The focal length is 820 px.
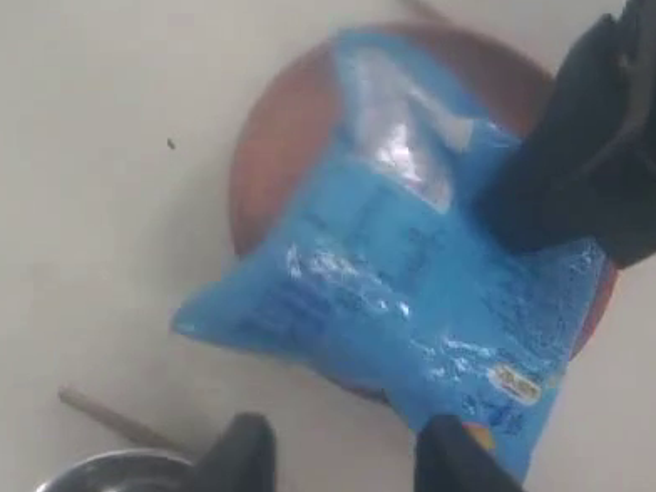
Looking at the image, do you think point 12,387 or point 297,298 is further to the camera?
point 12,387

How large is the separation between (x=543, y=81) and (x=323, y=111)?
8.5cm

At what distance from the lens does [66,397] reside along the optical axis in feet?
0.928

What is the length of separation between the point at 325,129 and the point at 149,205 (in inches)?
2.77

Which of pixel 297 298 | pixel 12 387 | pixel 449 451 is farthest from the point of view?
pixel 12 387

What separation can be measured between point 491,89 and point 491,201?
0.101 m

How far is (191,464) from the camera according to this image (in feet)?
0.700

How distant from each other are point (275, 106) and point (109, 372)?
0.369 feet

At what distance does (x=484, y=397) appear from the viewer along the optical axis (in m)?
0.213

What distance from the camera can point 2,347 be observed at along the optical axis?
28.5 cm

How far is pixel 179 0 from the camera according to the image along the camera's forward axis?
33.0cm

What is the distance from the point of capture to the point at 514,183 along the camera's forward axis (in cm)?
21.5

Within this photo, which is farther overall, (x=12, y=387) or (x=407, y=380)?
(x=12, y=387)

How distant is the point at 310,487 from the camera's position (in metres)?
0.288

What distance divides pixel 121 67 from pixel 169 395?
12.6 cm

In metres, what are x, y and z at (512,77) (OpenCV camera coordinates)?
(0.071, -0.064, 0.315)

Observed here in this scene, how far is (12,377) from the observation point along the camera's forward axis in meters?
0.283

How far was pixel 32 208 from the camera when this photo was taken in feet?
0.982

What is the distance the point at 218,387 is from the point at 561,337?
0.406 feet

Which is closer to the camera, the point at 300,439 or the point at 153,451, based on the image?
the point at 153,451

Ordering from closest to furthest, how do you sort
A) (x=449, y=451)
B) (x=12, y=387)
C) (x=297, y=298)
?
1. (x=449, y=451)
2. (x=297, y=298)
3. (x=12, y=387)

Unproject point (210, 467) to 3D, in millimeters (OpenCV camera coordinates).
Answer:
(-14, 26, 97)

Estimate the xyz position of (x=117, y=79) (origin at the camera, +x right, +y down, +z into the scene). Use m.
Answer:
(-0.079, -0.063, 0.317)
